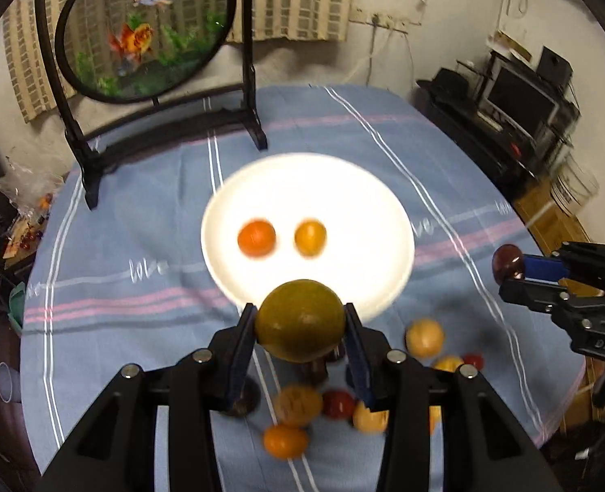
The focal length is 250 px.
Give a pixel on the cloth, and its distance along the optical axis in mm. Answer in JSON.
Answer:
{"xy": [136, 247], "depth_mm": 283}

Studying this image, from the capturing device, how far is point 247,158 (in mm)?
408

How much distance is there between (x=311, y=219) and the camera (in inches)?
11.10

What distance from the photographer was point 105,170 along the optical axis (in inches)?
14.89

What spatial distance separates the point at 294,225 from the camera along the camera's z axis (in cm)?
31.9

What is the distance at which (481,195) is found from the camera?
1.264 feet

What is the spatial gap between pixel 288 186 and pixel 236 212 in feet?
0.285

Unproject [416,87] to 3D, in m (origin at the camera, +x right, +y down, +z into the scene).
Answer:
(0.649, -0.896, 1.098)

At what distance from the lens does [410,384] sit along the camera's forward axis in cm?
6.4

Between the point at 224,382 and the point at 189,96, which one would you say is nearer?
the point at 224,382

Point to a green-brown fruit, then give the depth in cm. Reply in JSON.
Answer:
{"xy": [300, 318], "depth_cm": 9.9}

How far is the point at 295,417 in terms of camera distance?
173mm

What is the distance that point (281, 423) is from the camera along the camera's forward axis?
0.180m

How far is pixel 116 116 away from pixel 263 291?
1121 mm

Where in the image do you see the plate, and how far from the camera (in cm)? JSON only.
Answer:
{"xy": [371, 199], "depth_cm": 34.0}

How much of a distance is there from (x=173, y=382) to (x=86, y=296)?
30.2 centimetres

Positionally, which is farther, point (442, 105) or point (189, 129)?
point (442, 105)

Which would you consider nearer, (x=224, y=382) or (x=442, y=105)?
(x=224, y=382)

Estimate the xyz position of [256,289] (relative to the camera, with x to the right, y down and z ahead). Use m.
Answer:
(-0.050, 0.047, 0.265)

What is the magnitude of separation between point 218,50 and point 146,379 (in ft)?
1.451
